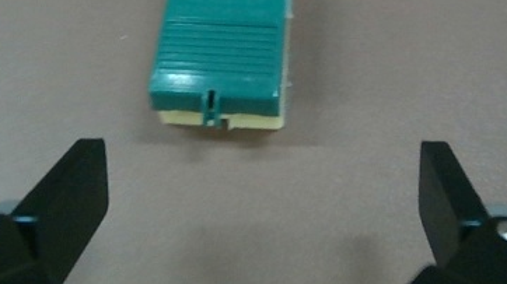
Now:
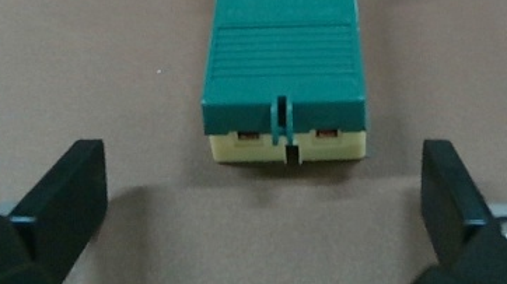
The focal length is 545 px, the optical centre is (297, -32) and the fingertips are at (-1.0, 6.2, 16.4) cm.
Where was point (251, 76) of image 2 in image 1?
[189, 69]
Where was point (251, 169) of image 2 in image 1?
[191, 130]
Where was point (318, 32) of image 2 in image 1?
[249, 32]
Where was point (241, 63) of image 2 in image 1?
[183, 57]
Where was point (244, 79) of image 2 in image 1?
[184, 71]
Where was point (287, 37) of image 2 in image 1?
[223, 35]
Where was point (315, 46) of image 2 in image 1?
[245, 46]
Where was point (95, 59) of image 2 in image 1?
[66, 21]
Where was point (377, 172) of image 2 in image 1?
[290, 141]
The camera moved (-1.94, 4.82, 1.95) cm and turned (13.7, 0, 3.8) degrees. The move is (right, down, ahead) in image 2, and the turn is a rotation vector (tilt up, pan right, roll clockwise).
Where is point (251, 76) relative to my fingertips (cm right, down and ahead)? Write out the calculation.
In image 1: (189, 69)
Lens distortion: small
Corrected for the turn = (189, 69) rotated by (-13.7, 0, -3.8) degrees = (192, 221)
Shift in y = 221 − 76 = 145 px
Pixels from centre = 221 − (-32) = 253 px
Depth = (focal length × move down − pixels from centre × move ahead) / shift = (545 × 4.82 − 253 × 1.95) / 145 = (2626.9 − 493.35) / 145 = 2133.55 / 145 = 14.7 cm
Right of the camera = (x − centre x) × depth / focal length = (251 − 297) × 14.7 / 545 = -1.2 cm
Down from the camera = (y − centre y) × depth / focal length = (76 − (-32)) × 14.7 / 545 = 2.9 cm
Offset = (right, down, depth) − fingertips = (-1.2, 2.9, 14.7) − (-1.0, 6.2, 16.4) = (-0.2, -3.3, -1.7) cm
Between the fingers? no
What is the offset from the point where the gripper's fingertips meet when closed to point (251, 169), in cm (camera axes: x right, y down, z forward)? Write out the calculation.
In image 1: (191, 130)
Lens distortion: small
Corrected for the turn = (191, 130) rotated by (-13.7, 0, -3.8) degrees = (196, 294)
Shift in y = 294 − 169 = 125 px
Pixels from centre = 294 − (-32) = 326 px
Depth = (focal length × move down − pixels from centre × move ahead) / shift = (545 × 4.82 − 326 × 1.95) / 125 = (2626.9 − 635.7) / 125 = 1991.2 / 125 = 15.9 cm
Right of the camera = (x − centre x) × depth / focal length = (251 − 297) × 15.9 / 545 = -1.3 cm
Down from the camera = (y − centre y) × depth / focal length = (169 − (-32)) × 15.9 / 545 = 5.9 cm
Offset = (right, down, depth) − fingertips = (-1.3, 5.9, 15.9) − (-1.0, 6.2, 16.4) = (-0.3, -0.3, -0.5) cm
Between the fingers? yes
